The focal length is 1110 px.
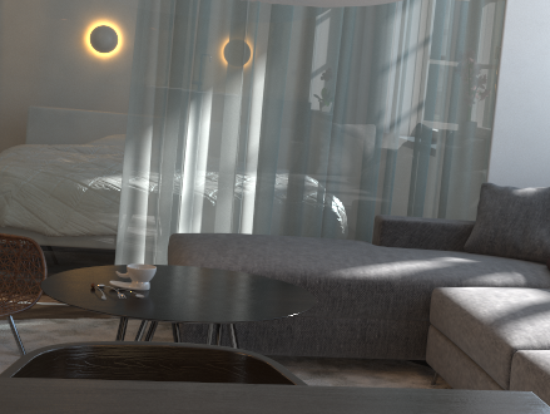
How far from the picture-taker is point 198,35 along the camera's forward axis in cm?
526

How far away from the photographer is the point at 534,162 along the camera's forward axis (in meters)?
5.54

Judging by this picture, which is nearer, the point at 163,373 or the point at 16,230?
the point at 163,373

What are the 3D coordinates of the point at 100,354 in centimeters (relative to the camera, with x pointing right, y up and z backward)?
(-31, -27, -206)

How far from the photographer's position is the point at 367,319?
14.3 ft

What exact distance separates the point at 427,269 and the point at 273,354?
0.73m

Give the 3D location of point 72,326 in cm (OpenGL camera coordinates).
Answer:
(-86, -51, -489)

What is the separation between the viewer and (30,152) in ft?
17.2

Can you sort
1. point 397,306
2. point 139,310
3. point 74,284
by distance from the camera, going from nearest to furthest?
point 139,310 < point 74,284 < point 397,306

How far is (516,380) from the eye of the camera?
10.9ft

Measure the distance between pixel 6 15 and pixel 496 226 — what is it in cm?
240

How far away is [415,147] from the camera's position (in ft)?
17.9

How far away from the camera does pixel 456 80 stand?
5.44 m

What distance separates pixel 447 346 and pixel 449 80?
179cm

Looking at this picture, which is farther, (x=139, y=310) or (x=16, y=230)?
(x=16, y=230)

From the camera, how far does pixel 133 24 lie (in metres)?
5.21

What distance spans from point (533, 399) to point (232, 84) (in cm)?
362

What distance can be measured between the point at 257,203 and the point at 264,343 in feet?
4.00

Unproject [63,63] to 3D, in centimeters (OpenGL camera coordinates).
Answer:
(-95, 65, -520)

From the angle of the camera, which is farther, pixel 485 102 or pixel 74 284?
pixel 485 102

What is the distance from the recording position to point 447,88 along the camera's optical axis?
5.44m

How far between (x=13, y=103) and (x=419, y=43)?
6.30 feet

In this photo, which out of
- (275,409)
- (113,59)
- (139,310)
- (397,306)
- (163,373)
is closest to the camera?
(275,409)
